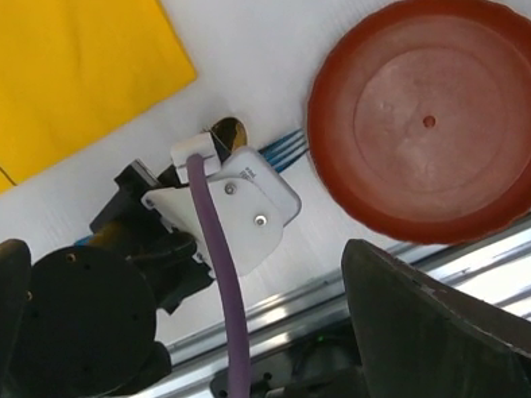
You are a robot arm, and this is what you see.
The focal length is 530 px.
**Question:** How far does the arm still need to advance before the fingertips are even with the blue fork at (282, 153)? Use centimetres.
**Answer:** Counting only the direction the gripper points, the blue fork at (282, 153) is ahead of the jaw tips by 18.9 centimetres.

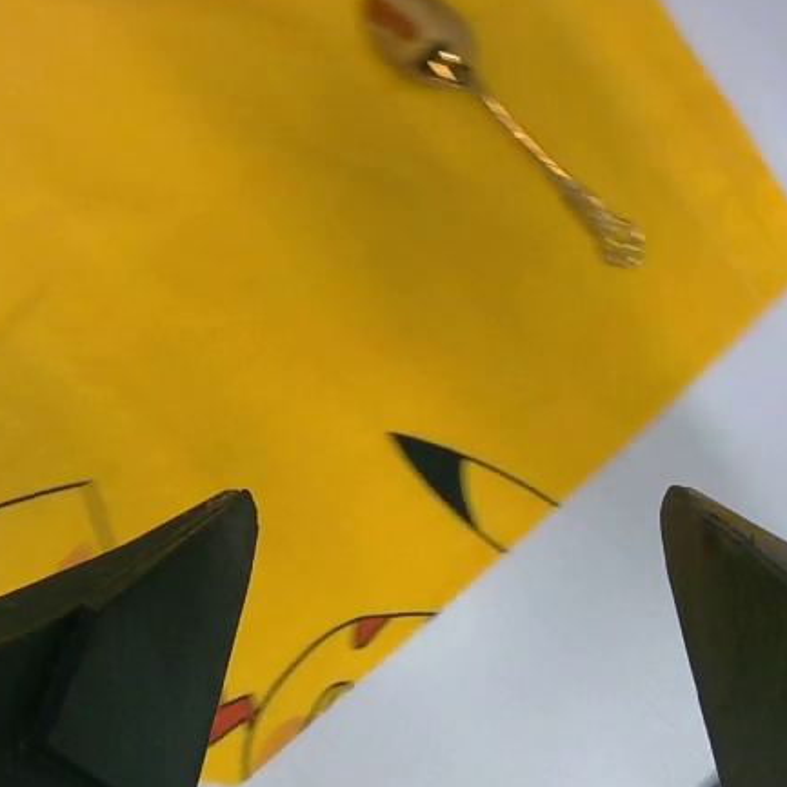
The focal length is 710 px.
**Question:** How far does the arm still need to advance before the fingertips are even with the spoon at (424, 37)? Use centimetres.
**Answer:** Counting only the direction the gripper points, the spoon at (424, 37) is ahead of the jaw tips by 22.7 centimetres.

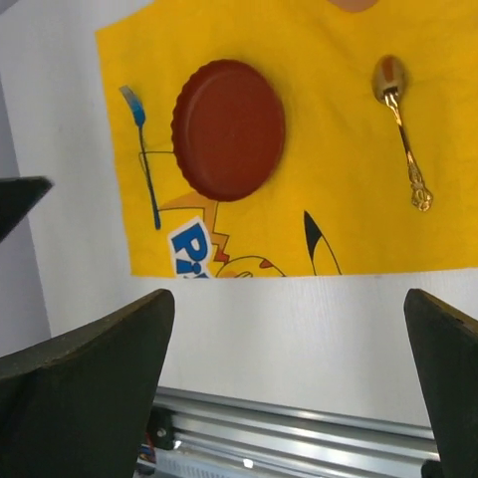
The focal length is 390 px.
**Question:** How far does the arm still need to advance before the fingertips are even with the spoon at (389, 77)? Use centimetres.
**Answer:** Counting only the direction the gripper points, the spoon at (389, 77) is ahead of the jaw tips by 30.1 centimetres.

